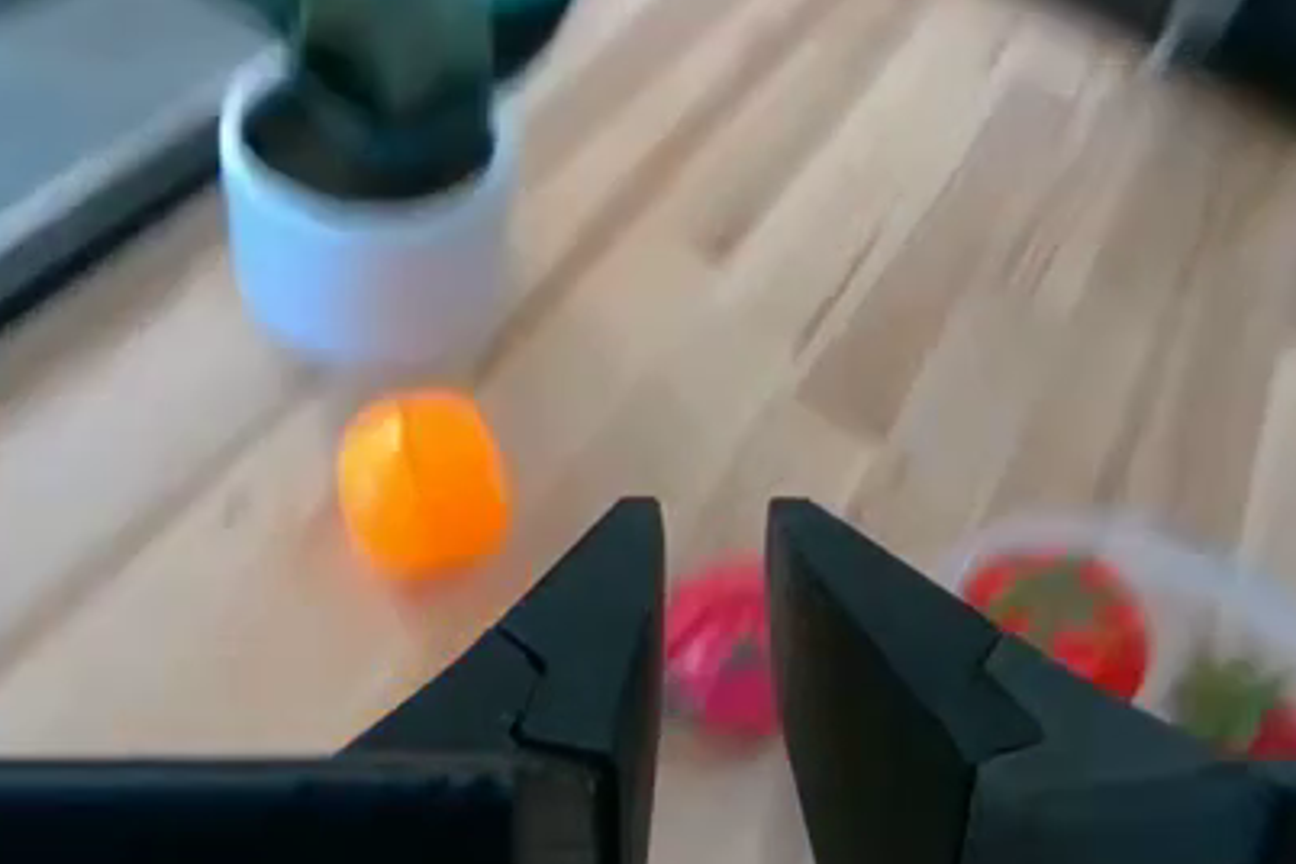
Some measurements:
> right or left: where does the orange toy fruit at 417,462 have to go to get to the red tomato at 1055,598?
right
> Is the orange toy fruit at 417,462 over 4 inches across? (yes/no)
no
